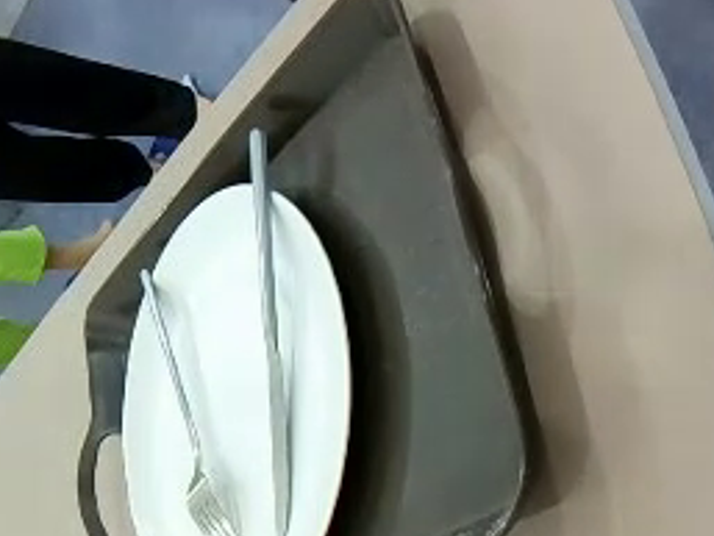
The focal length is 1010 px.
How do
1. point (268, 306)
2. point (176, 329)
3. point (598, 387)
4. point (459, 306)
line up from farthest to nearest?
point (176, 329)
point (268, 306)
point (459, 306)
point (598, 387)

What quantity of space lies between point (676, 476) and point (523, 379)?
0.085m

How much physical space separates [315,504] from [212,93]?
215.0 centimetres

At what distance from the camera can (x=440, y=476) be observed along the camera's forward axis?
1.472 ft

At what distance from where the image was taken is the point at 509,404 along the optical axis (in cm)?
39.3

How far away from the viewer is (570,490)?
39.0 centimetres

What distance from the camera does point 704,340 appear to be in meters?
0.352

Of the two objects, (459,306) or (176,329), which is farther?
(176,329)

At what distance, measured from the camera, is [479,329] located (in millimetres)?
442

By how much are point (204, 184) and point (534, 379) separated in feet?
0.950

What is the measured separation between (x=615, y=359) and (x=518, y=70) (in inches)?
5.63

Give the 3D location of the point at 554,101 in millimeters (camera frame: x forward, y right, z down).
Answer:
(430, 86, -73)

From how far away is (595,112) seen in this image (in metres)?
0.409

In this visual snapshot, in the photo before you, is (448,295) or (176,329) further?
(176,329)

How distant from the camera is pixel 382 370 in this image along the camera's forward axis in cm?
49.2

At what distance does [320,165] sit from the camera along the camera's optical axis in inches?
21.92

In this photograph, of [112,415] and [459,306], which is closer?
[459,306]

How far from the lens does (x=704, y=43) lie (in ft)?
4.689

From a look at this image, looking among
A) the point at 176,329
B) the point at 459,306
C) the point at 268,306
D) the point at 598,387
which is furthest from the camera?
the point at 176,329

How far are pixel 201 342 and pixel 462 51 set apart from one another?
0.253 metres

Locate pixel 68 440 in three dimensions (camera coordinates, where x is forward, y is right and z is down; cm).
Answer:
(82.3, -24.6, 14.6)

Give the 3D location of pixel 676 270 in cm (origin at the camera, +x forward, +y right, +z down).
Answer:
(36.7, 12.0, 0.0)
